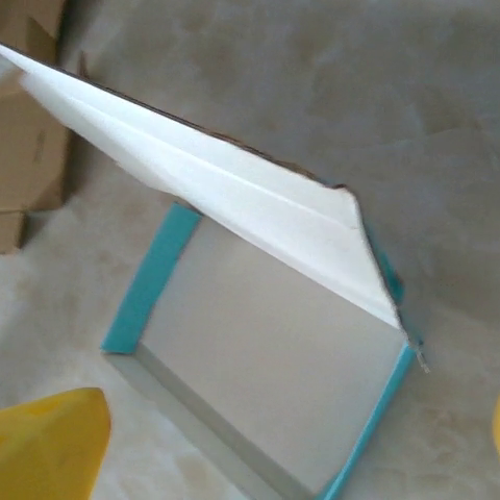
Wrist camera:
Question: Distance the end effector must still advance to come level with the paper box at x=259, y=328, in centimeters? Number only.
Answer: 16.7

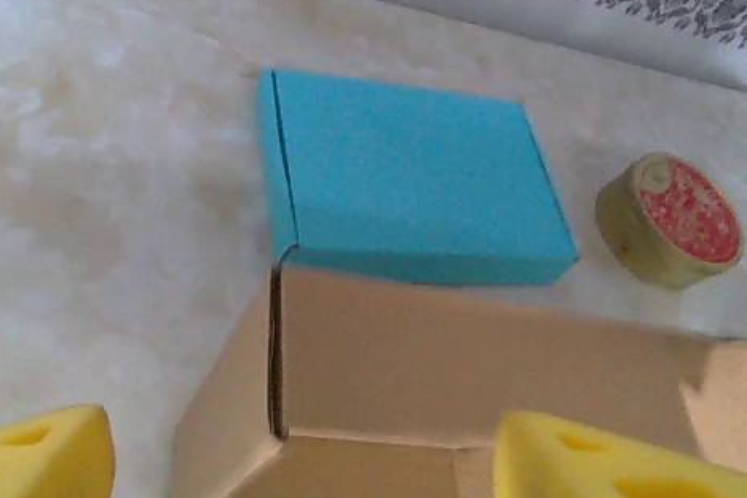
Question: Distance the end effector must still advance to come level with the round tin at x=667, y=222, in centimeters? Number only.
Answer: 32.3

